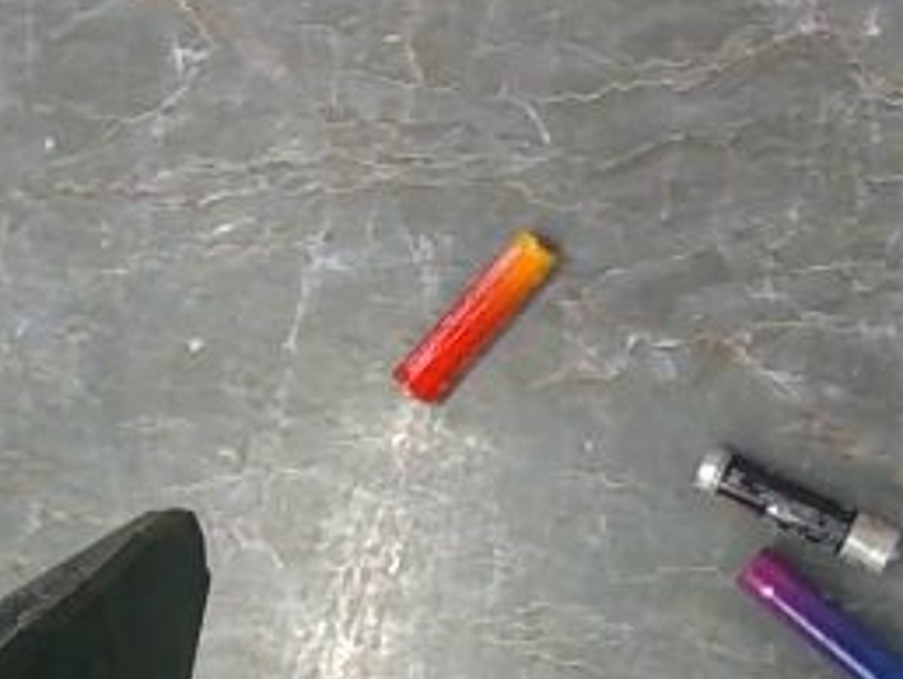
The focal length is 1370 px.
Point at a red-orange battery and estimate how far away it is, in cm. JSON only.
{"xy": [516, 274], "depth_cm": 29.2}
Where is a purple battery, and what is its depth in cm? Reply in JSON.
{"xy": [796, 600], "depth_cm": 27.5}
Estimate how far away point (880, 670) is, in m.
0.270
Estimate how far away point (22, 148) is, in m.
0.325
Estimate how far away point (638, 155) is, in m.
0.300
